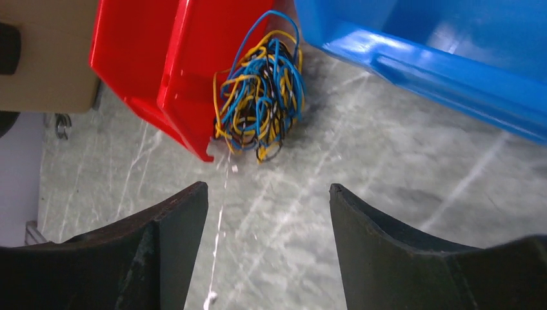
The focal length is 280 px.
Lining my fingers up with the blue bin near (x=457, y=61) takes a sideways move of seven centimetres right.
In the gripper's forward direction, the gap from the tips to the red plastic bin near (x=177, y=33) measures eight centimetres.
